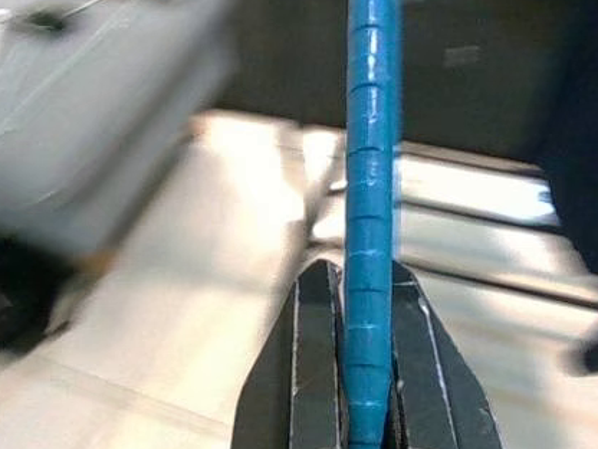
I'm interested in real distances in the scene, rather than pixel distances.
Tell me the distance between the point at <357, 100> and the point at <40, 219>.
The distance is about 85.6 centimeters.
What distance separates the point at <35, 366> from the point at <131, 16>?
~58.1 centimeters
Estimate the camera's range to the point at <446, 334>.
The point at <446, 334> sits about 8.1 centimeters away.
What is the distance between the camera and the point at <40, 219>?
Roughly 85.7 centimeters from the viewpoint.
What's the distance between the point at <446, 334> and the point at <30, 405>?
approx 99.3 centimeters
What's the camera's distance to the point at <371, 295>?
I'd estimate 7.8 centimeters.
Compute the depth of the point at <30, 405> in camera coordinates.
That's 93.2 centimeters.
